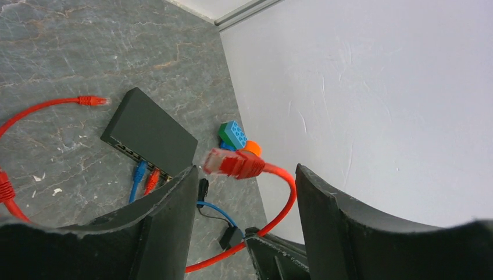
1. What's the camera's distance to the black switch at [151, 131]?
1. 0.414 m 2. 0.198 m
1
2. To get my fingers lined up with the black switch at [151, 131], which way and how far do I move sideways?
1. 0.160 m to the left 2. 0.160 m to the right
1
